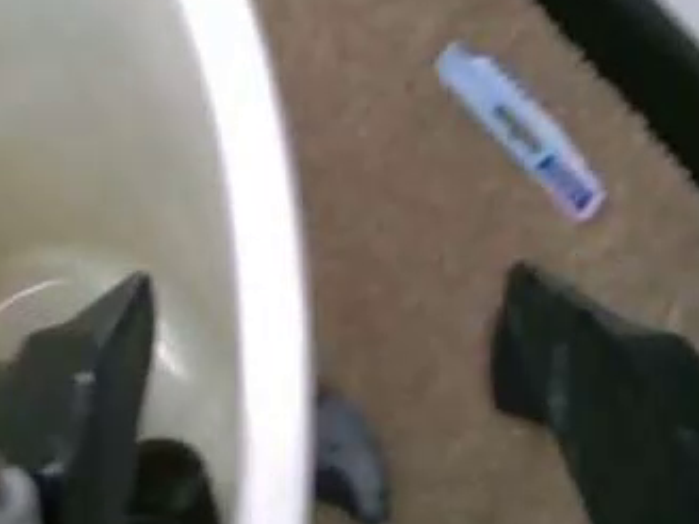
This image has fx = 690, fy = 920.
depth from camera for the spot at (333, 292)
0.390 m
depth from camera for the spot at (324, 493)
0.360 m
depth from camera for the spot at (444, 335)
0.390 m
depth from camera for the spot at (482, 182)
0.411 m
